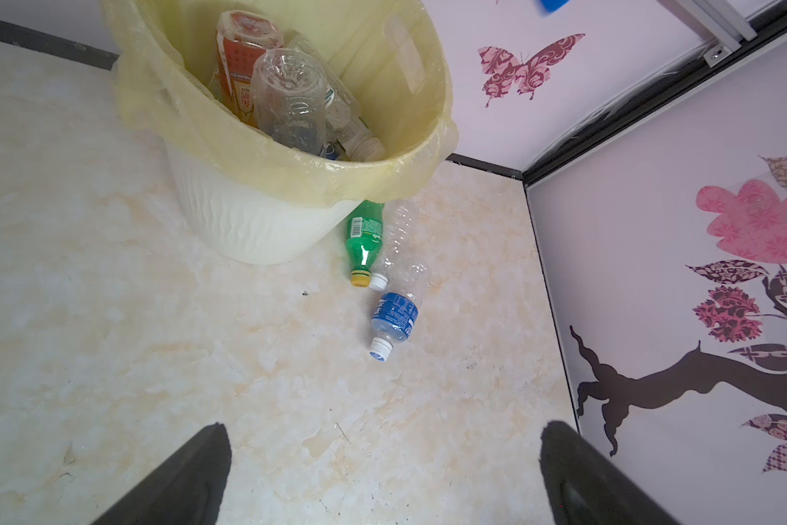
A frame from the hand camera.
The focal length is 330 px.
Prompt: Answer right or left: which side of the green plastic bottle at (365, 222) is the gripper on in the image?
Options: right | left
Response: right

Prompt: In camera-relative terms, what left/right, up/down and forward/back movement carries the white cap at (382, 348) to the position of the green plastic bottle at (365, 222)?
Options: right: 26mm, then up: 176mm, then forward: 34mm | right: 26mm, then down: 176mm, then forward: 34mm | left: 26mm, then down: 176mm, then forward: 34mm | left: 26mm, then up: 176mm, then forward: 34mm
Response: left: 26mm, then up: 176mm, then forward: 34mm

